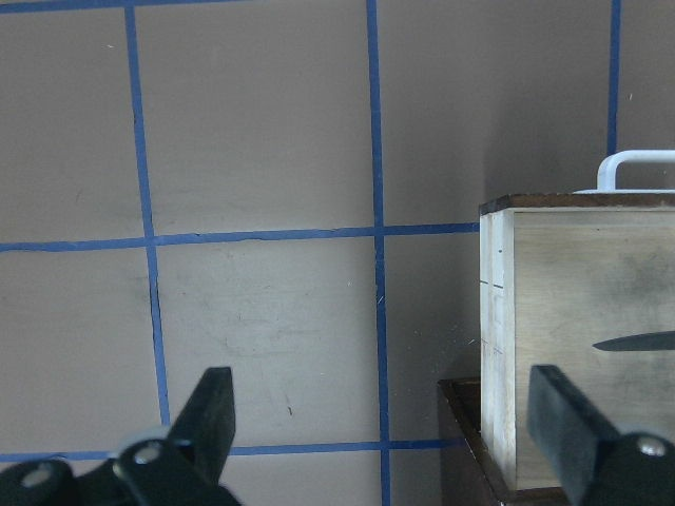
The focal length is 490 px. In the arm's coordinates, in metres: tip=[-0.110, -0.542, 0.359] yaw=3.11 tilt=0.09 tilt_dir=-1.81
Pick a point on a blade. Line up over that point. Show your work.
Blade: pixel (657, 339)
Where the gripper would land: (358, 248)
Error right in the image: about 0.243 m
Error up in the image: about -0.065 m
Image right, in the arm's axes = (cos(yaw), sin(yaw)) = (cos(3.11), sin(3.11)) = (-1.000, 0.032)
Image up, in the arm's axes = (-sin(yaw), cos(yaw)) = (-0.032, -1.000)
Move = error right * image right + error up * image up = 0.243 * (-1.000, 0.032) + (-0.065) * (-0.032, -1.000) = (-0.241, 0.073) m
Goal = tip + move = (-0.110, -0.542) + (-0.241, 0.073) = (-0.351, -0.469) m
Length of the move = sqrt((-0.241)^2 + 0.073^2) = 0.252 m
Lined up before the move (within 0.02 m)? 0.252 >= 0.02, so no
